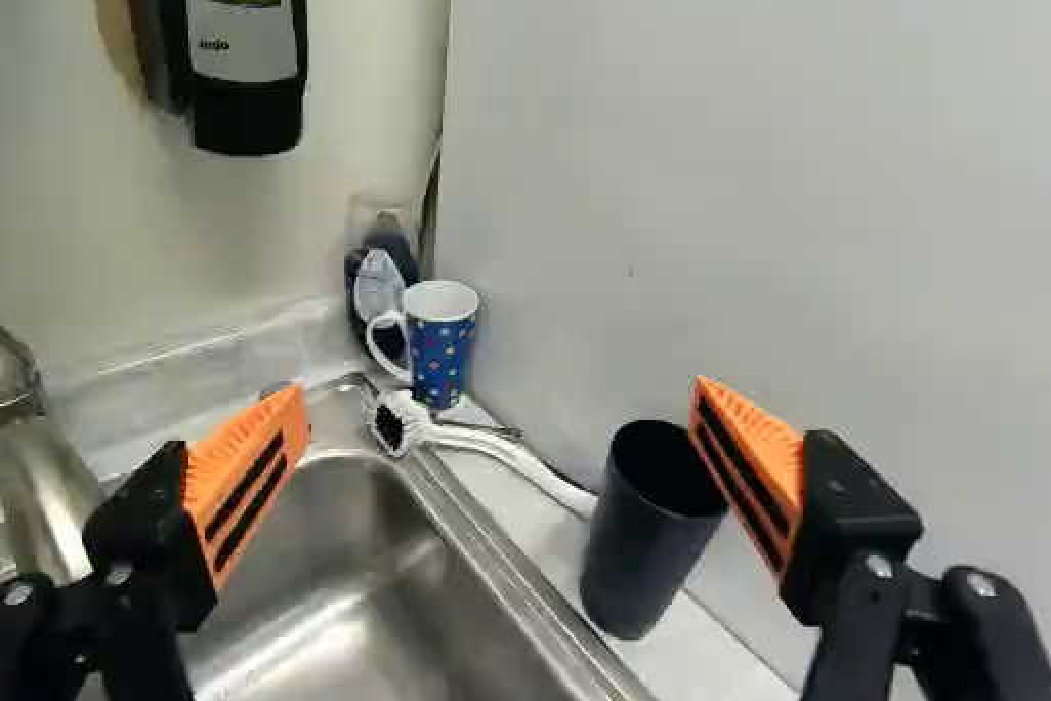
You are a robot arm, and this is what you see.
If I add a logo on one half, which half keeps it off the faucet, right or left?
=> right
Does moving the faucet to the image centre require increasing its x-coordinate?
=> yes
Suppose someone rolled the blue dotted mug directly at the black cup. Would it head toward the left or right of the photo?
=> right
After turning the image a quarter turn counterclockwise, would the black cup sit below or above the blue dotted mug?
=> above
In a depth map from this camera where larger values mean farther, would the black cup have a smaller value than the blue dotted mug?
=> yes
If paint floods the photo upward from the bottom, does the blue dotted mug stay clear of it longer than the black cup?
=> yes
